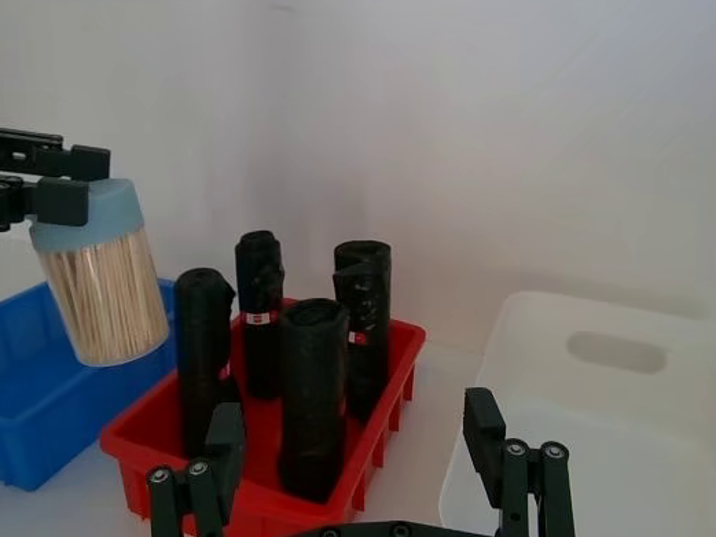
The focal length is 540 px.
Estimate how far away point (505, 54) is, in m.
0.484
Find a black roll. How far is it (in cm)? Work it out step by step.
Pixel: (314, 324)
Opposite edges: (282, 399), (344, 400)
Span in the image = √((344 − 282)² + (400 − 399)²) = 62 px
Actual span ≈ 4.1 cm
Depth = focal length × actual span / span in the image = 540 × 4.1 / 62 = 35.7 cm
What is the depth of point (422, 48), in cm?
51.2
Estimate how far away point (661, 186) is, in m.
0.468
